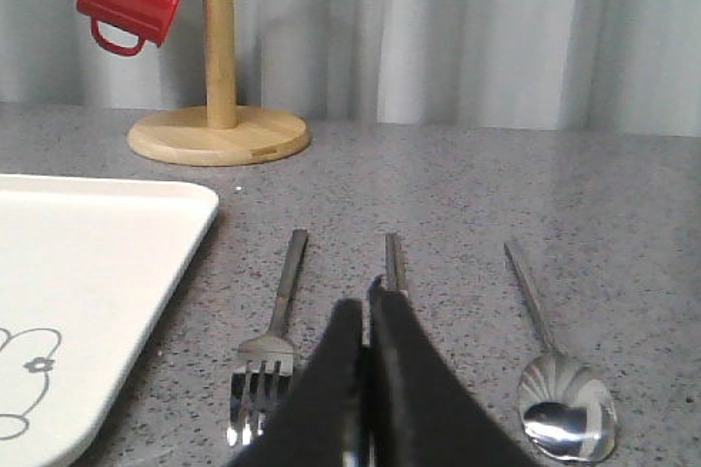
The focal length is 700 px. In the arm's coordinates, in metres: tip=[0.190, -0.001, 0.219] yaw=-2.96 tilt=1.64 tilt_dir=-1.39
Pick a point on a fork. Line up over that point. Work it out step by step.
Fork: at (273, 346)
Where the gripper would land: below the picture
Gap right in the picture ≈ -0.038 m
Gap up in the picture ≈ 0.154 m
Picture right, in the arm's axes = (cos(yaw), sin(yaw)) = (cos(-2.96), sin(-2.96)) = (-0.984, -0.181)
Picture up, in the arm's axes = (-sin(yaw), cos(yaw)) = (0.181, -0.984)
Move = gap right * picture right + gap up * picture up = -0.038 * (-0.984, -0.181) + 0.154 * (0.181, -0.984) = (0.065, -0.145) m
New position = tip + move = (0.190, -0.001) + (0.065, -0.145) = (0.255, -0.146) m
Length of the move = sqrt(0.065^2 + (-0.145)^2) = 0.159 m
Lined up already (within 0.02 m)? 0.159 >= 0.02, so no
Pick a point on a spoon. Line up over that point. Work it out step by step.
Spoon: at (551, 370)
Where the gripper would land: below the picture
Gap right in the picture ≈ 0.081 m
Gap up in the picture ≈ 0.162 m
Picture right, in the arm's axes = (cos(yaw), sin(yaw)) = (cos(-2.96), sin(-2.96)) = (-0.984, -0.181)
Picture up, in the arm's axes = (-sin(yaw), cos(yaw)) = (0.181, -0.984)
Move = gap right * picture right + gap up * picture up = 0.081 * (-0.984, -0.181) + 0.162 * (0.181, -0.984) = (-0.050, -0.174) m
New position = tip + move = (0.190, -0.001) + (-0.050, -0.174) = (0.140, -0.175) m
Length of the move = sqrt((-0.050)^2 + (-0.174)^2) = 0.181 m
Lined up already (within 0.02 m)? 0.181 >= 0.02, so no
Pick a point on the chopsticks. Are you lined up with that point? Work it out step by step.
Chopsticks: at (391, 260)
Where the gripper would land: below the picture
Gap right in the picture ≈ 0.016 m
Gap up in the picture ≈ 0.259 m
Picture right, in the arm's axes = (cos(yaw), sin(yaw)) = (cos(-2.96), sin(-2.96)) = (-0.984, -0.181)
Picture up, in the arm's axes = (-sin(yaw), cos(yaw)) = (0.181, -0.984)
Move = gap right * picture right + gap up * picture up = 0.016 * (-0.984, -0.181) + 0.259 * (0.181, -0.984) = (0.031, -0.258) m
New position = tip + move = (0.190, -0.001) + (0.031, -0.258) = (0.221, -0.259) m
Length of the move = sqrt(0.031^2 + (-0.258)^2) = 0.260 m
Lined up (within 0.02 m)? 0.260 >= 0.02, so no
